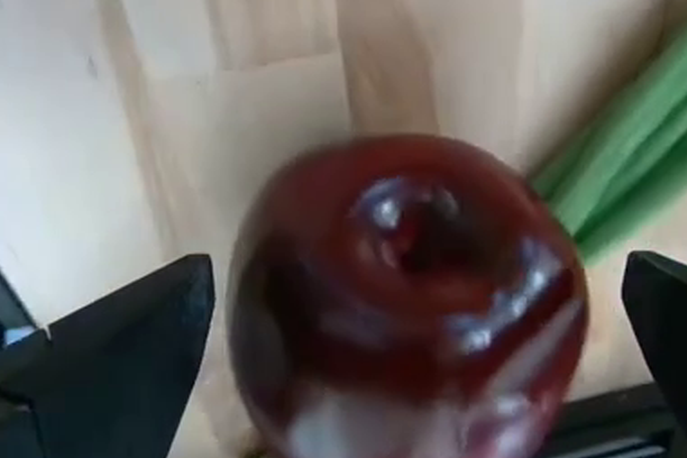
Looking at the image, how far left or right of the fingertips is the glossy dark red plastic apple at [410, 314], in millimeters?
left 5

